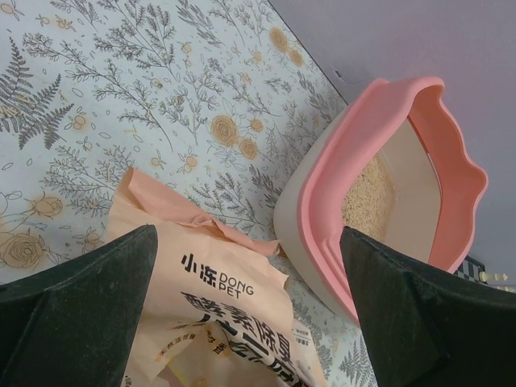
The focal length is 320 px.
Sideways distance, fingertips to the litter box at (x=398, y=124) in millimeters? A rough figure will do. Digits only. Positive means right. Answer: +177
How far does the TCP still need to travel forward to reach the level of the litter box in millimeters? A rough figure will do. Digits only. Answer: 228
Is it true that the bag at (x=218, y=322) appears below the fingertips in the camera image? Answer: yes
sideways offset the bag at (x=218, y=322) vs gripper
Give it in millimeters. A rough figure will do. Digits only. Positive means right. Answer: -17
